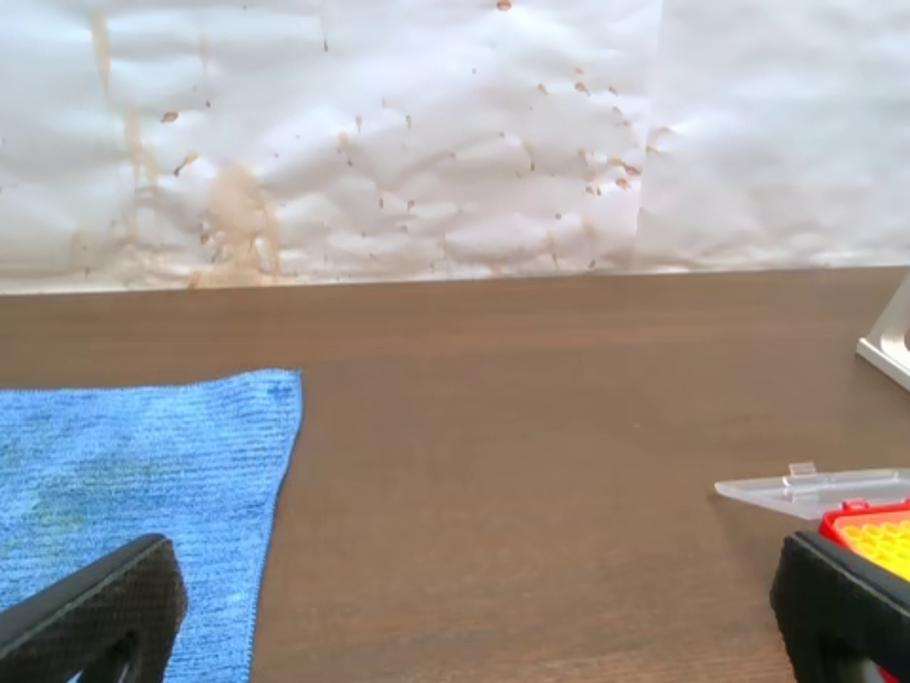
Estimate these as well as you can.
### Does reaching the blue cloth @ (23, 477) mean moving the hand left or right?
left

### distance camera the blue cloth @ (23, 477)
I need it in centimeters. Roughly is fine. Digits only.
35

